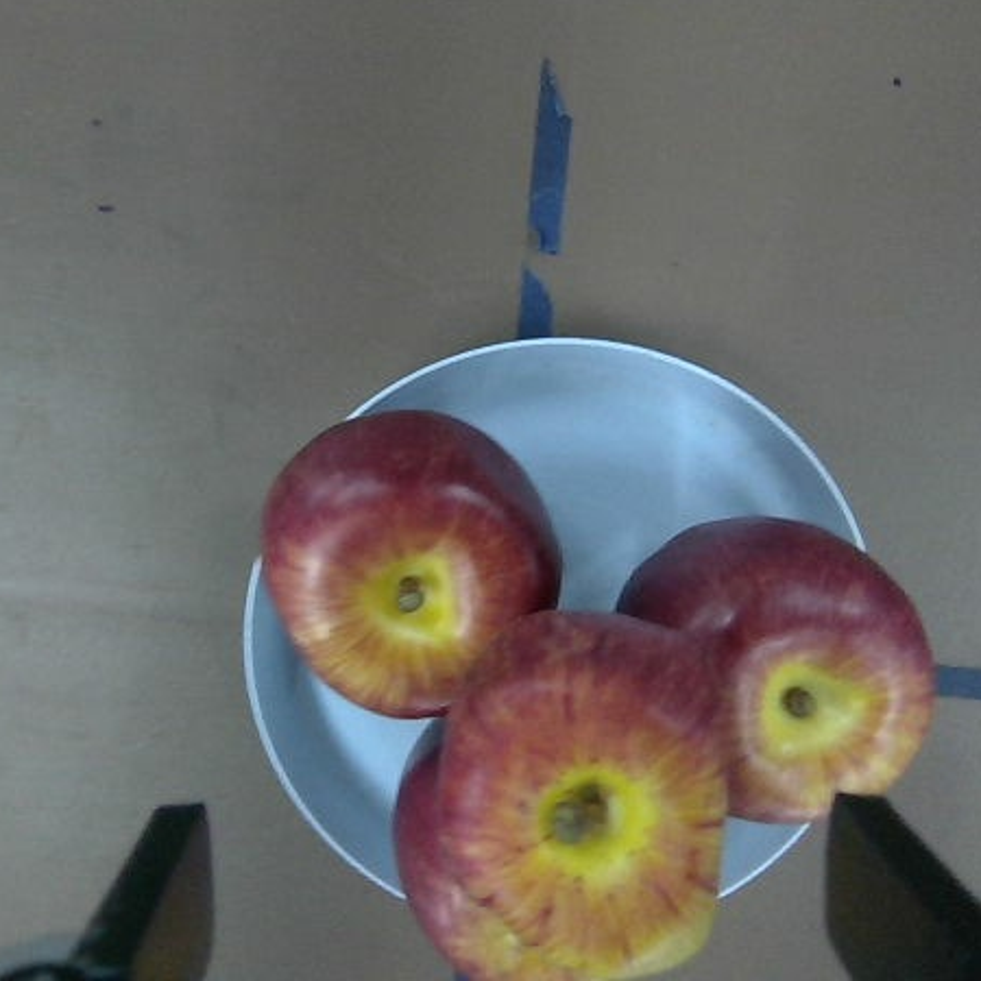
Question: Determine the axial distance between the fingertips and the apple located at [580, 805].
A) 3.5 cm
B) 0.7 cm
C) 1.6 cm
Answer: A)

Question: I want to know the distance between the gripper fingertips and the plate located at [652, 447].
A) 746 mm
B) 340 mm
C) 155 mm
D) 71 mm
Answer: C)

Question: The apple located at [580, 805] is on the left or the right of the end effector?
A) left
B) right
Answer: B)

